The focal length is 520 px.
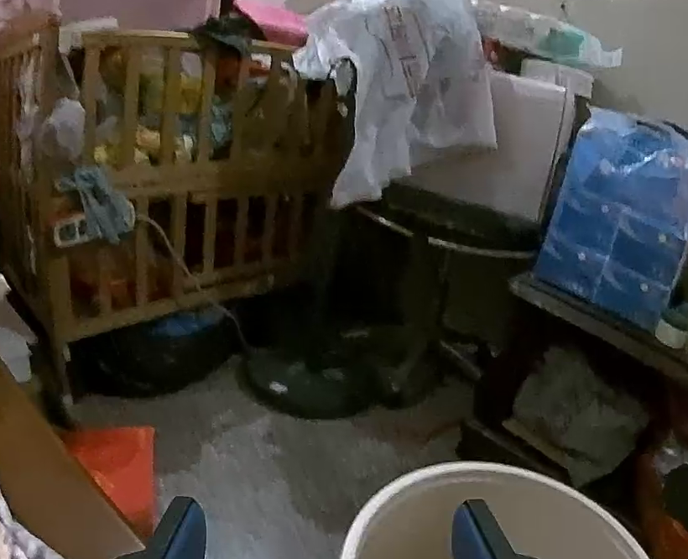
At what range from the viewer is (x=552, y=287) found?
37.17 inches

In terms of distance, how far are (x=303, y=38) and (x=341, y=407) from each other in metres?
0.963

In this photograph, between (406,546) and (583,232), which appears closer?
(406,546)

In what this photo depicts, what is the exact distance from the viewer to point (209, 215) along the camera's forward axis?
44.52 inches

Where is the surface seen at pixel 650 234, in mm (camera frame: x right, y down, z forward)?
(543, -105, 810)

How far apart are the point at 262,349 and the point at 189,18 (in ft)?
2.953

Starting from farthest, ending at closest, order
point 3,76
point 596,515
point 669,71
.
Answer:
1. point 669,71
2. point 3,76
3. point 596,515

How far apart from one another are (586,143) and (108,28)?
89.1 centimetres

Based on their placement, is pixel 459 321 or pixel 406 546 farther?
pixel 459 321

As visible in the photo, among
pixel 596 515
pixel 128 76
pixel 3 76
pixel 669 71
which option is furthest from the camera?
pixel 669 71

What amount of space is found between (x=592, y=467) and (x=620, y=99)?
976mm

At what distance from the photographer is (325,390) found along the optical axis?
122.1 cm

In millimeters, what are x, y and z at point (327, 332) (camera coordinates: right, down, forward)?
(-45, 146, 1418)

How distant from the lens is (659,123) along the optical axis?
812 millimetres

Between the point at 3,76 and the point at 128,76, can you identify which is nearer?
the point at 128,76

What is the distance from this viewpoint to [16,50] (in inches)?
35.15

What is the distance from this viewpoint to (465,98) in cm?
103.0

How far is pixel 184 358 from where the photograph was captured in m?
1.153

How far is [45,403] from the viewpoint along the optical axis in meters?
0.989

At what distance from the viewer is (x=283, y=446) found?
3.484 ft

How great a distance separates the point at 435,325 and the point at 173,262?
0.700 meters

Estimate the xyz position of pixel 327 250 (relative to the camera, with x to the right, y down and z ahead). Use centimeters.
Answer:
(-4.2, -7.6, 134.8)

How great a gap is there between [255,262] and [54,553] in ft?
3.500
